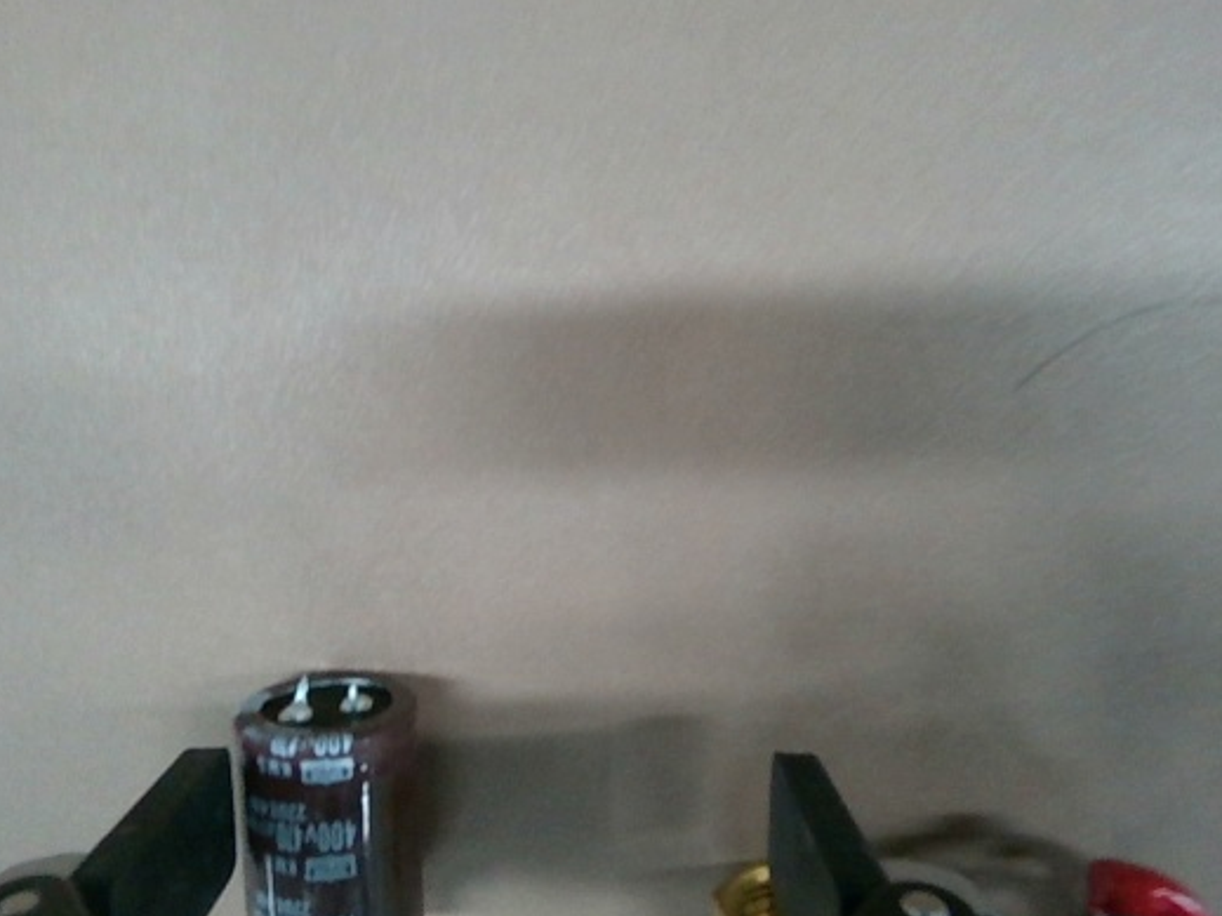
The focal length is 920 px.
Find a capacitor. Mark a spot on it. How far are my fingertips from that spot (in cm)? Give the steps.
Where the fingertips would meet: at (501, 802), depth ≈ 16.4 cm
Capacitor: at (328, 867), depth ≈ 14.0 cm
Ahead = object depth - fingertip depth = 14.0 - 16.4 = -2.4 cm
Right of the fingertips ≈ -2.5 cm
Down from the fingertips ≈ 0.1 cm
Total distance = √(ahead² + right² + down²) = √((-2.4)² + (-2.5)² + 0.1²) = 3.5 cm
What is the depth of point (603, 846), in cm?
16.9
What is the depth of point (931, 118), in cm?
14.9
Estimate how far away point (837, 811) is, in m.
0.128
